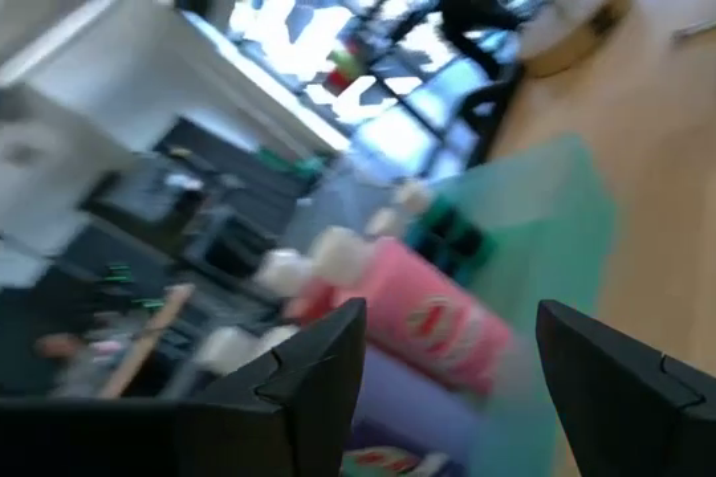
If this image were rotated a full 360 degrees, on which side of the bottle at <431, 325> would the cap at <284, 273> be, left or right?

Left

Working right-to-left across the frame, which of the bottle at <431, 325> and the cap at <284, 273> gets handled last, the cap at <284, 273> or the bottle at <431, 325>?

The cap

